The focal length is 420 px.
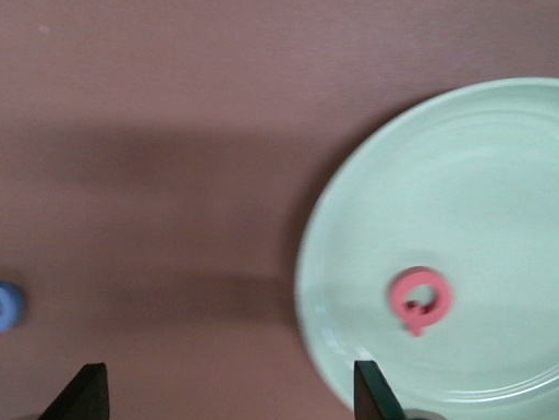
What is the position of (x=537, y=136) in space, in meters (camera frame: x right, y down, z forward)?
(0.129, -0.036, 0.216)

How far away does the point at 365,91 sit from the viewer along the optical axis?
0.704ft

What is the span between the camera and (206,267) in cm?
23.7

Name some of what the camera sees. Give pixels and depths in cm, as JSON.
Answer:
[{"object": "pale green plate", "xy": [518, 170], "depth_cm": 22.1}]

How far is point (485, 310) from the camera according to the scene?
0.239 metres

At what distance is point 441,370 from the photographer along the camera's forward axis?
245mm

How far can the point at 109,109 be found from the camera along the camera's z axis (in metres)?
0.216

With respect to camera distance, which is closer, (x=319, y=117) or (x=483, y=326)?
(x=319, y=117)

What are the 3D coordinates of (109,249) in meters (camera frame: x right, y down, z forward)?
(-0.096, 0.022, 0.234)

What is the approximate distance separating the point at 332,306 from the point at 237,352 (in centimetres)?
6.6

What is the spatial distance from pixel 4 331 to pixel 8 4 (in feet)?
0.606

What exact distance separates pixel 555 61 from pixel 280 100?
13.5 cm

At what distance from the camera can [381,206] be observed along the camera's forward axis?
0.739 feet

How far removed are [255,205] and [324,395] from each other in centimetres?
12.5

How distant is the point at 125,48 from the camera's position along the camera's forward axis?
20.9cm

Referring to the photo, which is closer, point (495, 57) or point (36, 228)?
point (495, 57)

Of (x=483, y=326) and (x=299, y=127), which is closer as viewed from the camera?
(x=299, y=127)

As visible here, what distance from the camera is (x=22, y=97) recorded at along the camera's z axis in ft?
0.704
